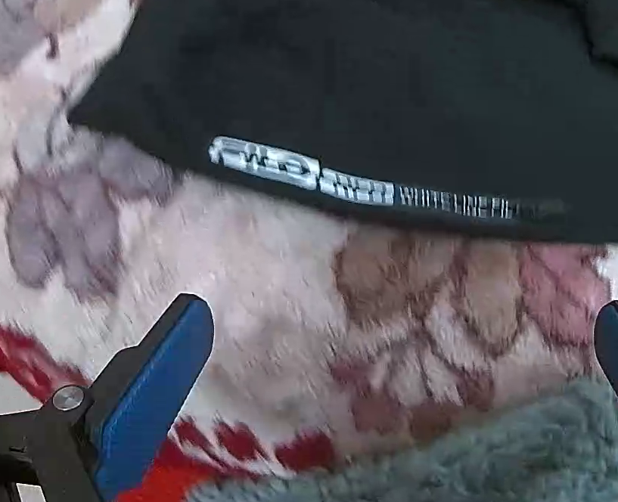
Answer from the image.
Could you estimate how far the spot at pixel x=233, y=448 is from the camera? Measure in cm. 21.7
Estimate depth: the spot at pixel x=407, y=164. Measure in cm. 19.5
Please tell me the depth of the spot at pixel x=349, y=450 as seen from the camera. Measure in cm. 19.8
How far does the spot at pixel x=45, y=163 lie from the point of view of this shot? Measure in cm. 21.7
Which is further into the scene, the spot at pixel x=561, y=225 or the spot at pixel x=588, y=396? spot at pixel x=561, y=225
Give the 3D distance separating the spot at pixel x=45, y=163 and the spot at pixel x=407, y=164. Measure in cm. 18.7
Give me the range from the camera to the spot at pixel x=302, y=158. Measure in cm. 19.1
